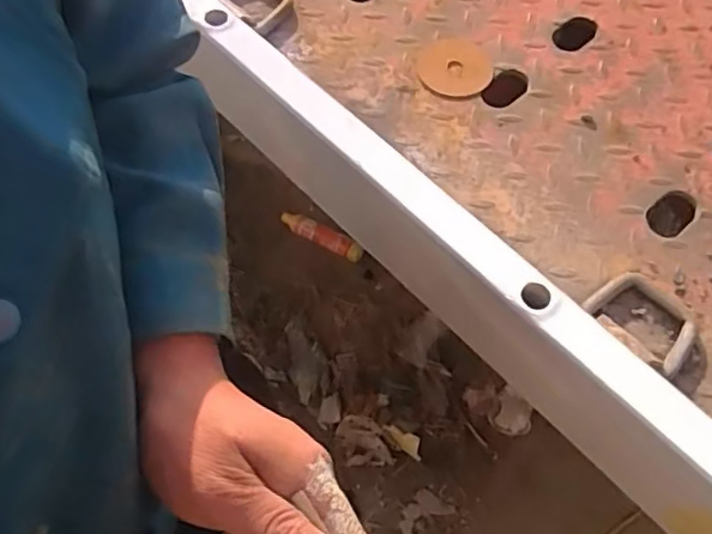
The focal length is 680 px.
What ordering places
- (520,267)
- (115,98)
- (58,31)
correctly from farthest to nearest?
(520,267) > (115,98) > (58,31)

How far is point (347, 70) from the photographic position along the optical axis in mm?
690

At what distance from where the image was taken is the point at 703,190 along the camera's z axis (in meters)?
0.620

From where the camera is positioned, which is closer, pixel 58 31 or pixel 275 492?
pixel 58 31

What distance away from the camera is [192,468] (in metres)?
0.312

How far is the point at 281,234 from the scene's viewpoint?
1819mm

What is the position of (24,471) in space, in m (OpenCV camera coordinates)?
(-0.136, 0.084, 0.278)

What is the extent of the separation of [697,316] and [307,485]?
1.293 ft

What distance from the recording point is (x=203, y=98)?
0.420 m

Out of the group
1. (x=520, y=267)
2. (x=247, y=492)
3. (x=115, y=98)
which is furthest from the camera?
(x=520, y=267)

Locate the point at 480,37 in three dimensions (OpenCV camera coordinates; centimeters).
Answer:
(13.0, -24.1, 71.3)

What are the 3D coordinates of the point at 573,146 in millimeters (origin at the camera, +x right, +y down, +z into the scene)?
(206, -114, 644)

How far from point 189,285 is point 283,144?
0.312 metres

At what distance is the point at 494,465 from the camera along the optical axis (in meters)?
1.454

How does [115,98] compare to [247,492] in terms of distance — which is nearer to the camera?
[247,492]

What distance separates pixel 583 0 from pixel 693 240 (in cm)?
30.5

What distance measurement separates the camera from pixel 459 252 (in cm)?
53.1

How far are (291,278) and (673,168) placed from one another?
1171mm

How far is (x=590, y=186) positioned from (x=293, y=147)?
11.00 inches

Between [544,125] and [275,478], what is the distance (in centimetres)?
46.8

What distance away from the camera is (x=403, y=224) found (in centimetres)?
56.1

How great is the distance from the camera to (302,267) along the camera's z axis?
1734 millimetres

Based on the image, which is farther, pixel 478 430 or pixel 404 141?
pixel 478 430
